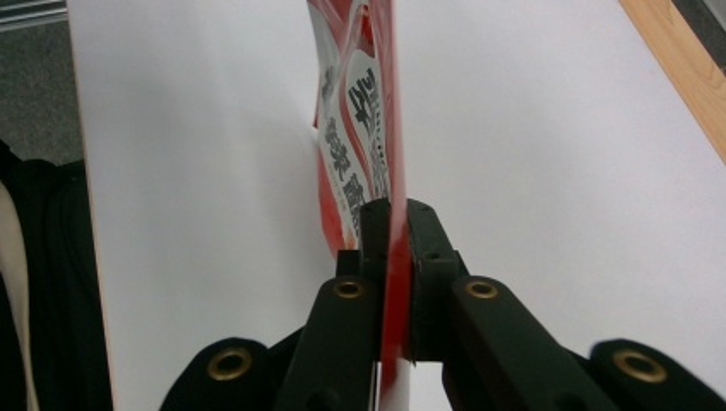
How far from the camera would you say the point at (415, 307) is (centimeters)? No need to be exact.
It's 8 cm away.
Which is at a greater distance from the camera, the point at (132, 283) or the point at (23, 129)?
Looks like the point at (23, 129).
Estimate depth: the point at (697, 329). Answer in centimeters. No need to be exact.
Looks like 27 cm.
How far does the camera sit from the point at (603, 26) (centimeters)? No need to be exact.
Roughly 36 cm from the viewpoint.
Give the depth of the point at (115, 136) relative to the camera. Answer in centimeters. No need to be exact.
About 28 cm from the camera.
